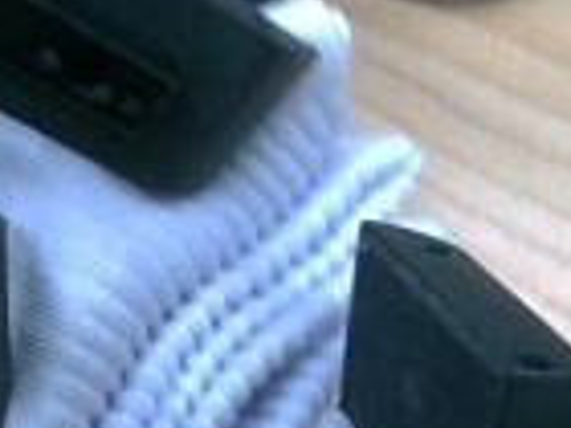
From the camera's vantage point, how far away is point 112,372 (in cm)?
10.2

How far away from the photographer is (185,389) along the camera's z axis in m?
0.107

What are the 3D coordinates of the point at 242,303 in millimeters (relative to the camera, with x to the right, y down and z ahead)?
(-6, 12, 118)

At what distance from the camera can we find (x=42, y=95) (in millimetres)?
110

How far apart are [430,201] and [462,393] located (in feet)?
0.289

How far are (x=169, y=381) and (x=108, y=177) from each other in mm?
33

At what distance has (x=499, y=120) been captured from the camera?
17.5cm

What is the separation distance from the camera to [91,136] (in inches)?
4.53

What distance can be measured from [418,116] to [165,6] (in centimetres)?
8.8

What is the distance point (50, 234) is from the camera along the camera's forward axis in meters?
0.107

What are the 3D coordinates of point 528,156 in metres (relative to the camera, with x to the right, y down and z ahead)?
(0.042, -0.010, 0.171)

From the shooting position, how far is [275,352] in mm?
115

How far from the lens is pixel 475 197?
166 mm

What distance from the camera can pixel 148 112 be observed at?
10.5cm

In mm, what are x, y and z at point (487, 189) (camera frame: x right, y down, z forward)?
(34, -4, 167)

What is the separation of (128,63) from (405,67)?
0.303 ft

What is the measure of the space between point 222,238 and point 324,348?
21mm
